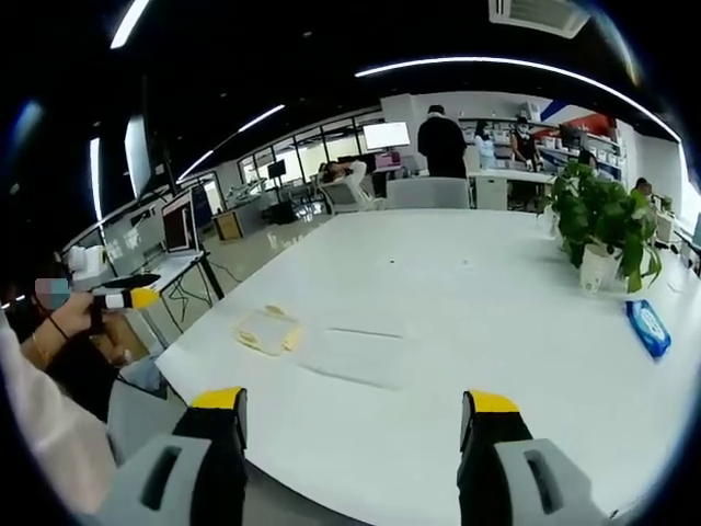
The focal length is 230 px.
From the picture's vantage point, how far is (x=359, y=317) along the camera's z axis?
0.48 meters

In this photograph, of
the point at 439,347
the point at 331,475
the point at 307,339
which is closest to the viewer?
the point at 331,475

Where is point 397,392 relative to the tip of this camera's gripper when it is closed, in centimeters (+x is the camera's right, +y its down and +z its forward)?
(5.5, 10.9, 18.0)

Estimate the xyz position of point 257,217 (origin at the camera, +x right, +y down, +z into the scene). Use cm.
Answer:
(-211.3, -143.3, 475.2)

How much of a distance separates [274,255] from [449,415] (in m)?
3.20

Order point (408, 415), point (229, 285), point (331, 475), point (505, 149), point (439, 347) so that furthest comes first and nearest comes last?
point (505, 149) → point (229, 285) → point (439, 347) → point (408, 415) → point (331, 475)

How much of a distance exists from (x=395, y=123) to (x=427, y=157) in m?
0.89

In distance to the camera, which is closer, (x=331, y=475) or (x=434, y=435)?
(x=331, y=475)

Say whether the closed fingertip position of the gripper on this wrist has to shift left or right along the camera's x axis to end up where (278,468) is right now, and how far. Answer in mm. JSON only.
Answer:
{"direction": "left", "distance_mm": 110}

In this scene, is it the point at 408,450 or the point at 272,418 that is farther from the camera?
the point at 272,418

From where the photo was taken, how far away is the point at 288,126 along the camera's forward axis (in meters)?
4.91

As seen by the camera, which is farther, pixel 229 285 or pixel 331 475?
pixel 229 285

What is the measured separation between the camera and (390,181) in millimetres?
1163

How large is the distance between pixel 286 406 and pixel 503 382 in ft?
1.10

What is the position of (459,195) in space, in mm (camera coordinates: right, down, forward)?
(543, -433, 1021)

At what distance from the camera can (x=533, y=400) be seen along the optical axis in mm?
219

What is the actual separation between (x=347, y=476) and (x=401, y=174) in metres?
3.46

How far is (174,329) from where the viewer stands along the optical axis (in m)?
1.98

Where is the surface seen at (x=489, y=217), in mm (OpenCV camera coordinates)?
(608, -283, 869)

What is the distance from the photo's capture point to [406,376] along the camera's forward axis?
0.33m

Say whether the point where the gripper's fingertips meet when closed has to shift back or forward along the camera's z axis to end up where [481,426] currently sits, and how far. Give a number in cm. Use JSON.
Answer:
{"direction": "back", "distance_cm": 6.1}

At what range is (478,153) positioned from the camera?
2394 mm

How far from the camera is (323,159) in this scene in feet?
17.69

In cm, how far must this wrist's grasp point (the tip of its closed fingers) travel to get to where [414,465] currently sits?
19.4

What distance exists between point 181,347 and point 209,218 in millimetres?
5876

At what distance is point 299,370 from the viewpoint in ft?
1.25

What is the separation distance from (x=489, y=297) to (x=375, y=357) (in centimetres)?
28.2
